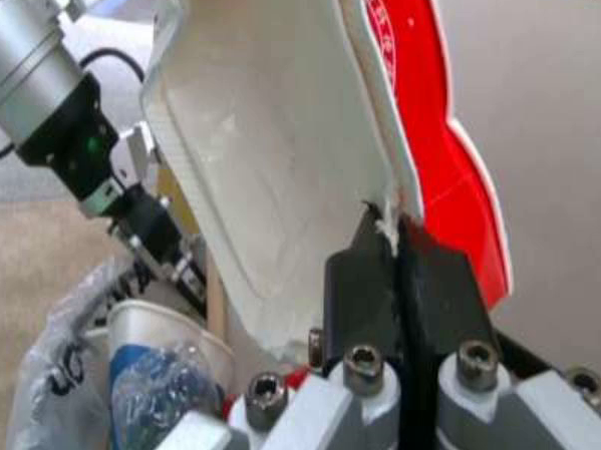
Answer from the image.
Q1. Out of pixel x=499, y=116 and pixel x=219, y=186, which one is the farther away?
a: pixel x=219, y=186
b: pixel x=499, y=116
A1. b: pixel x=499, y=116

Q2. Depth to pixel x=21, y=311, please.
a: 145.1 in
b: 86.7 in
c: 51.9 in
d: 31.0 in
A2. d: 31.0 in

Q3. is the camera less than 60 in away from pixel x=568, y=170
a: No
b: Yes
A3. b: Yes

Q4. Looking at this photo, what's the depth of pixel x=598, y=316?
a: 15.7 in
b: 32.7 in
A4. b: 32.7 in

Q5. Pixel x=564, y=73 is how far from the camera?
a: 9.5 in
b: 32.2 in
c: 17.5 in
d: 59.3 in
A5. b: 32.2 in

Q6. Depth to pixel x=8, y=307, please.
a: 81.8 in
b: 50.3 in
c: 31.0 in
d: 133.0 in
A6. c: 31.0 in

